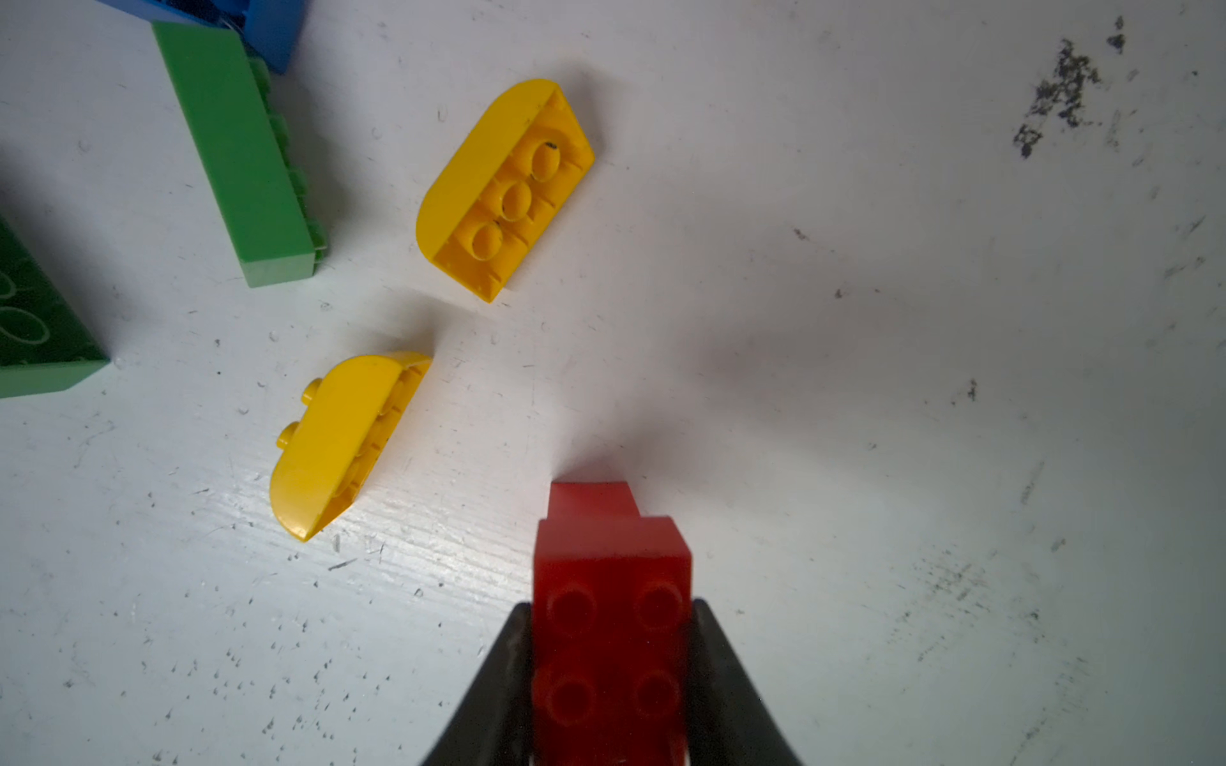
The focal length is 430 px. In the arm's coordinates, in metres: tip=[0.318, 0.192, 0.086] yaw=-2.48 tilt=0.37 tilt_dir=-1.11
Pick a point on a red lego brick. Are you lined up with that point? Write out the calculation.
Red lego brick: pixel (610, 562)
Going straight down, the gripper lands at: (612, 623)
Error right in the picture: about -0.001 m
Error up in the picture: about 0.018 m
Picture right, in the arm's axes = (cos(yaw), sin(yaw)) = (cos(-2.48), sin(-2.48)) = (-0.789, -0.614)
Picture up, in the arm's axes = (-sin(yaw), cos(yaw)) = (0.614, -0.789)
Move = error right * picture right + error up * picture up = -0.001 * (-0.789, -0.614) + 0.018 * (0.614, -0.789) = (0.012, -0.014) m
Goal = tip + move = (0.318, 0.192) + (0.012, -0.014) = (0.330, 0.178) m
Length of the move = sqrt(0.012^2 + (-0.014)^2) = 0.018 m
Lined up (within 0.02 m)? 0.018 < 0.02, so yes
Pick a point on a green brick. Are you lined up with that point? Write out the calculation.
Green brick: pixel (240, 136)
Going straight down, the gripper lands at: (612, 623)
Error right in the picture: about -0.108 m
Error up in the picture: about 0.112 m
Picture right, in the arm's axes = (cos(yaw), sin(yaw)) = (cos(-2.48), sin(-2.48)) = (-0.789, -0.614)
Picture up, in the arm's axes = (-sin(yaw), cos(yaw)) = (0.614, -0.789)
Move = error right * picture right + error up * picture up = -0.108 * (-0.789, -0.614) + 0.112 * (0.614, -0.789) = (0.154, -0.022) m
Goal = tip + move = (0.318, 0.192) + (0.154, -0.022) = (0.472, 0.170) m
Length of the move = sqrt(0.154^2 + (-0.022)^2) = 0.156 m
Lined up (within 0.02 m)? 0.156 >= 0.02, so no
